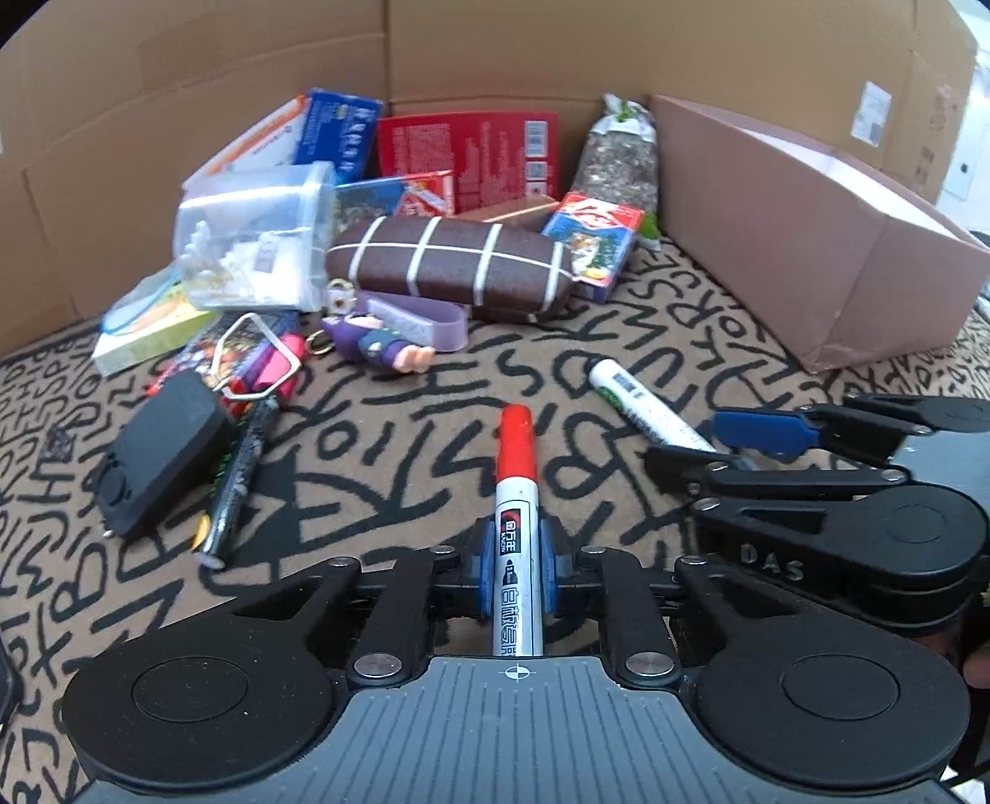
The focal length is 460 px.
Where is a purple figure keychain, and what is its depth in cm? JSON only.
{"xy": [359, 336], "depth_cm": 22.9}
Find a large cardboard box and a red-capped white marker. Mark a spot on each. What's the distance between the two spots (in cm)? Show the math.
Large cardboard box: pixel (847, 266), depth ≈ 20.5 cm
Red-capped white marker: pixel (517, 593), depth ≈ 12.3 cm
Gap in the image plane ≈ 23.5 cm
Depth gap = 20.5 − 12.3 = 8.2 cm
Total distance = √(gap in the image plane² + depth gap²) = √(23.5² + 8.2²) = 24.9 cm
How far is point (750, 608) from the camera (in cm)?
7.5
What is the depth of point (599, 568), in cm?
10.0
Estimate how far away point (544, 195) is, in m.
0.338
